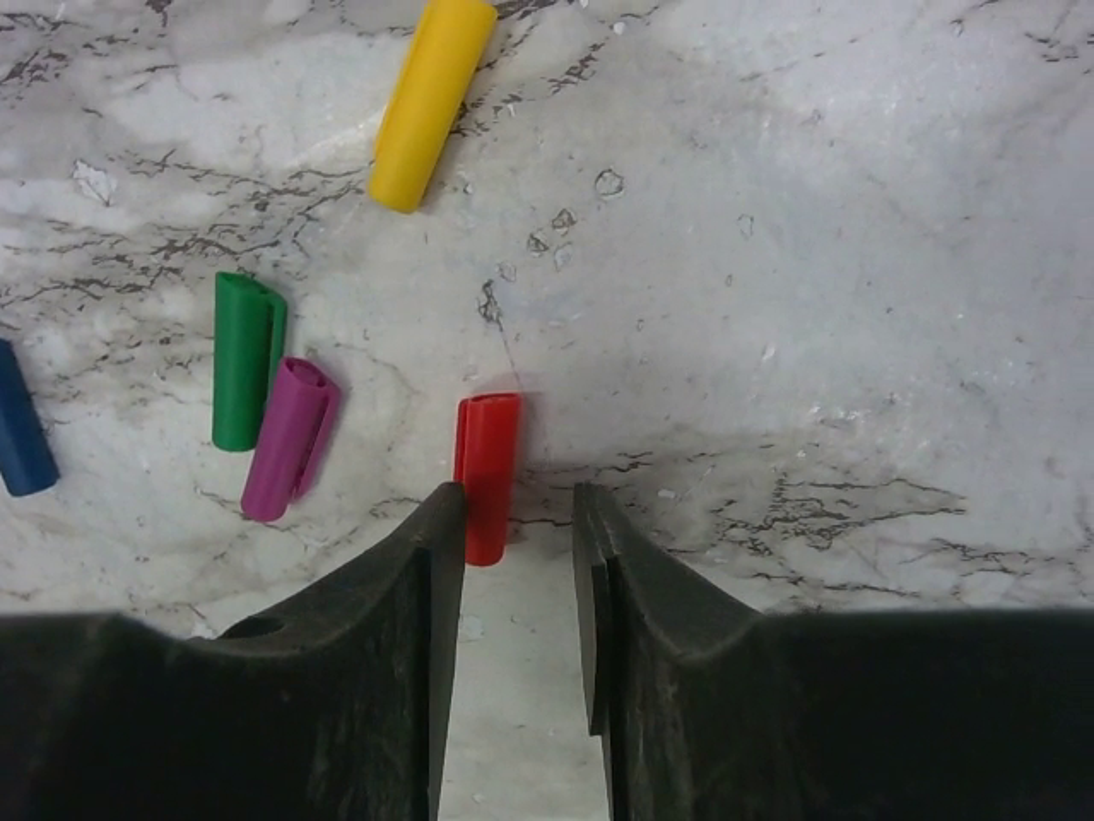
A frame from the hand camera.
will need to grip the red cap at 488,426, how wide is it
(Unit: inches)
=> 0.5
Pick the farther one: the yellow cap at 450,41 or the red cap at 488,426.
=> red cap
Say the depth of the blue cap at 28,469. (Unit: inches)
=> 6.9
